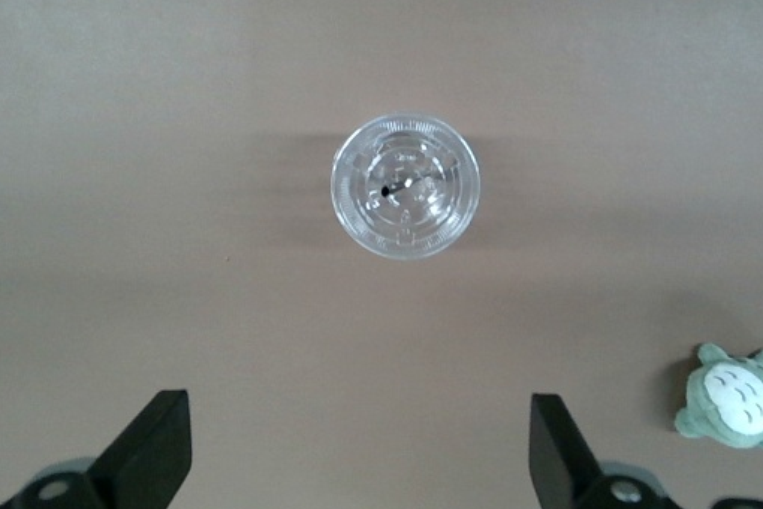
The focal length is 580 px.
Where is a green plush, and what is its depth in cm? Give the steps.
Pixel: (741, 404)
Opposite edges: (731, 445), (748, 358)
Size in pixels = √((748 − 731)² + (445 − 358)²) = 89 px
True size ≈ 8.3 cm
Depth = focal length × true size ÷ size in pixels = 580 × 8.3 ÷ 89 = 54.1 cm
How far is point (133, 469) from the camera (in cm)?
11.8
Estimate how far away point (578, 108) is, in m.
0.52
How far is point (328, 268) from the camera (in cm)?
53.8
